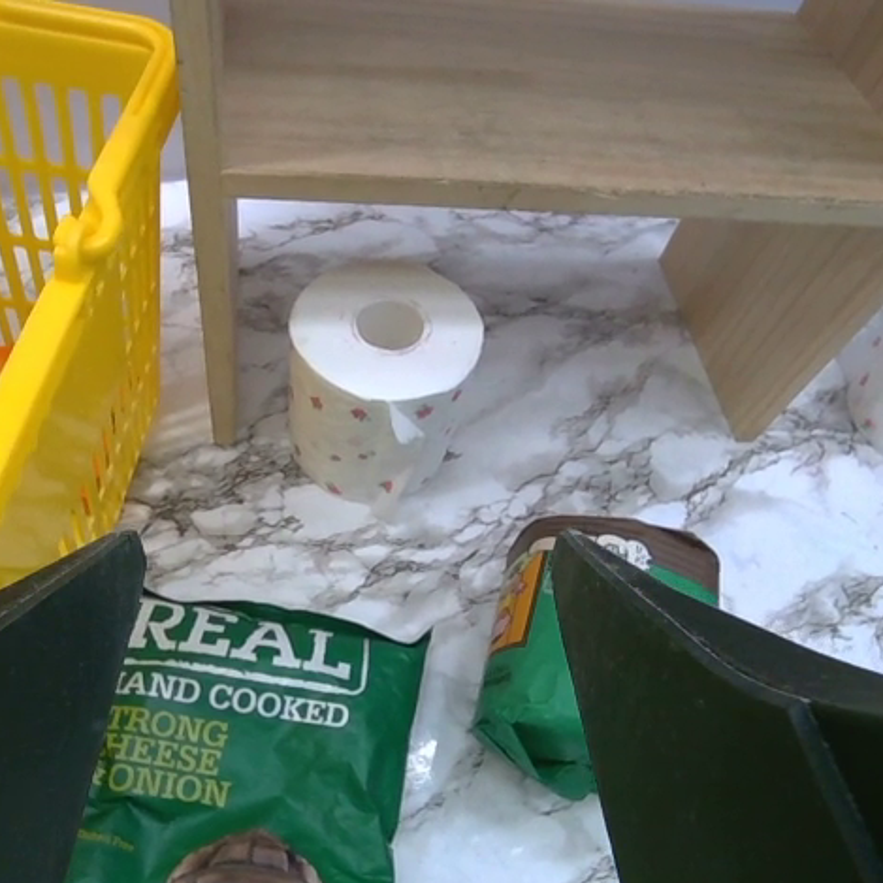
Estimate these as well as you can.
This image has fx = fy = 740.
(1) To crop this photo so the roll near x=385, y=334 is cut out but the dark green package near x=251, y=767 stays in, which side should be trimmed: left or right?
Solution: right
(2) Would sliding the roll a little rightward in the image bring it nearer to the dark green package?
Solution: no
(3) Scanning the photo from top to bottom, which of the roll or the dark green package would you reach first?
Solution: the roll
